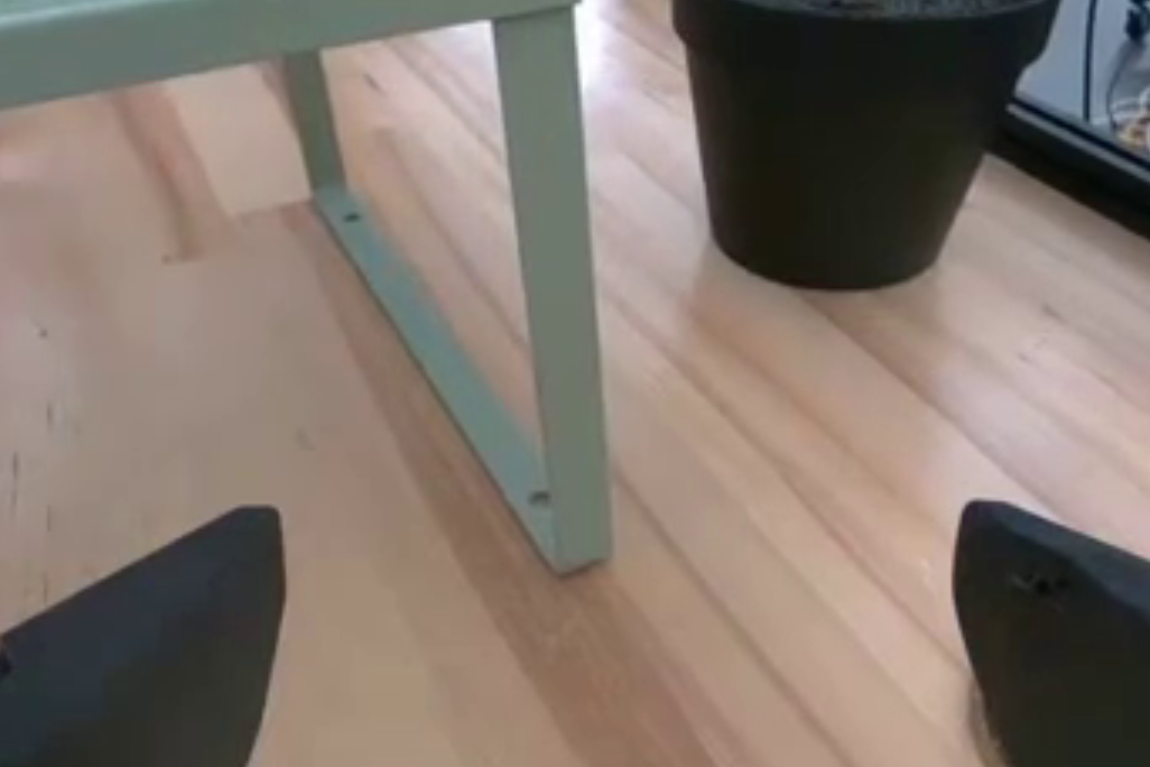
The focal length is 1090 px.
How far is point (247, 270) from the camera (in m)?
0.39
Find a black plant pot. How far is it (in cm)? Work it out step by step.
Location: (849, 102)
Edge pixels: (694, 97), (1010, 97)
Span in the image = 1010 - 694 = 316 px
True span ≈ 9.3 cm
Depth = focal length × true span / span in the image = 1090 × 9.3 / 316 = 32.1 cm
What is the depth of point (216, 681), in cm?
8.7
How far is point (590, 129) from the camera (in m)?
0.47
